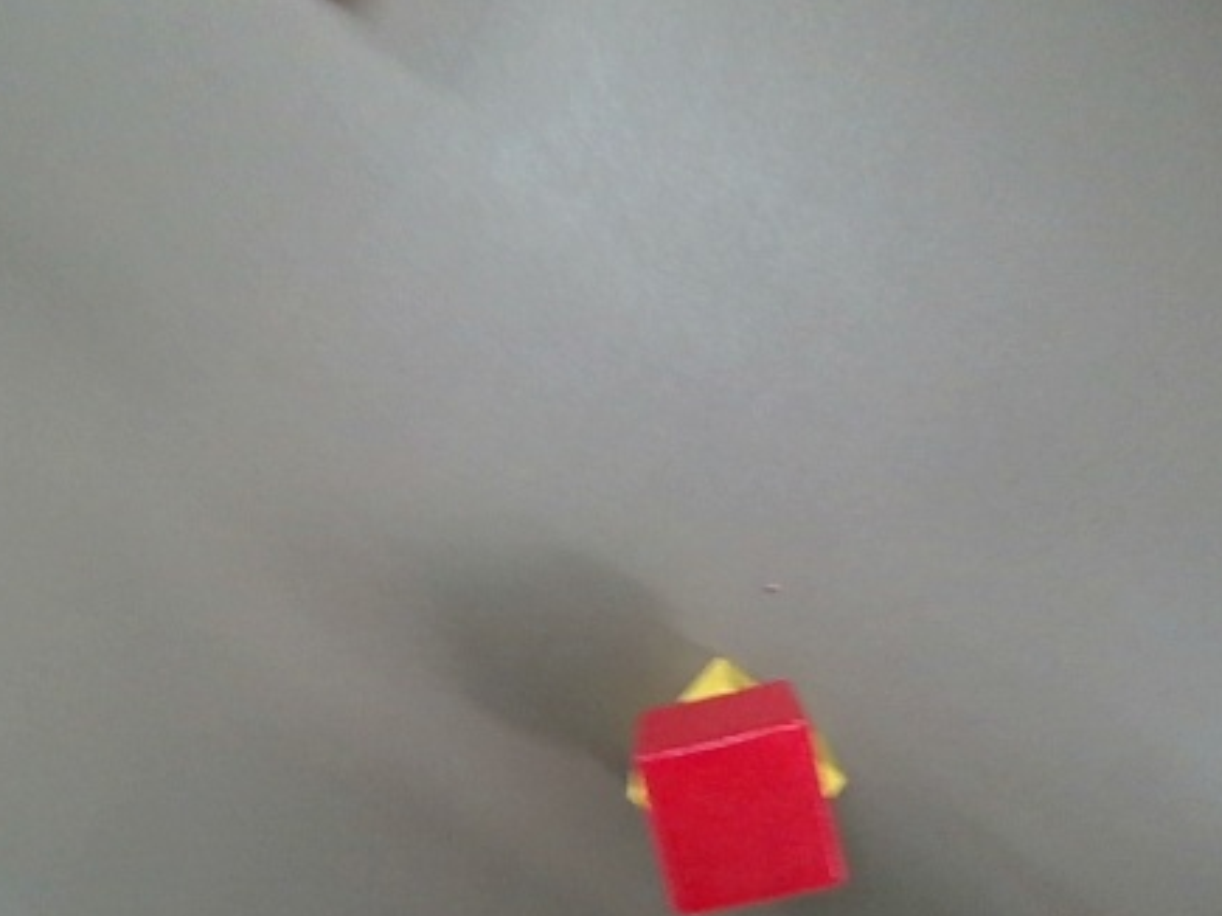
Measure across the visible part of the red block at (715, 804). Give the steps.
Real span ≈ 4.6 cm
Endpoints: (651, 819), (815, 781)
Span in pixels = √((815 − 651)² + (819 − 781)²) = 168 px
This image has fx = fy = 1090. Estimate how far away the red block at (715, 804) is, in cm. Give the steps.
Distance = focal length × real span / span in pixels = 1090 × 4.6 / 168 = 29.8 cm
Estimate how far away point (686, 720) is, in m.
0.33
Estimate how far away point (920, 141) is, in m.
0.37
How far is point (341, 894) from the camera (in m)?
0.42
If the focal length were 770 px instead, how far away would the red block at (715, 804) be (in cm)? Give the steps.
Distance = focal length × real span / span in pixels = 770 × 4.6 / 168 = 21.1 cm
